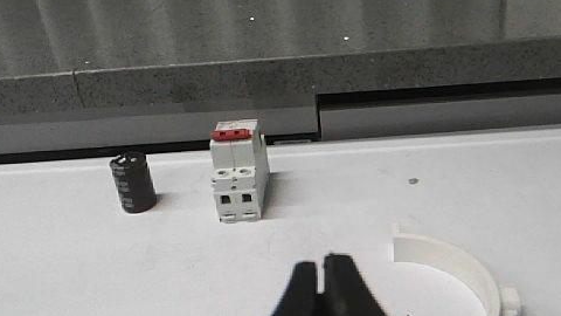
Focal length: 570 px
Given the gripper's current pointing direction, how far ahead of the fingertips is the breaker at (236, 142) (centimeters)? 33.5
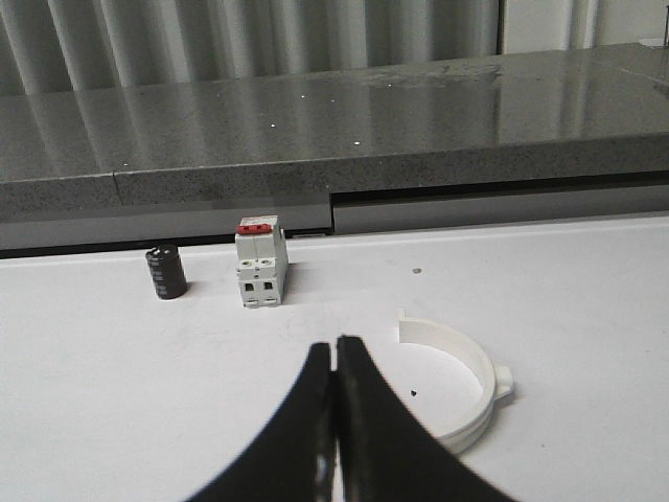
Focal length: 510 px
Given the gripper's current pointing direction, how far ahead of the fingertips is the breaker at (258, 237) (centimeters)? 33.5
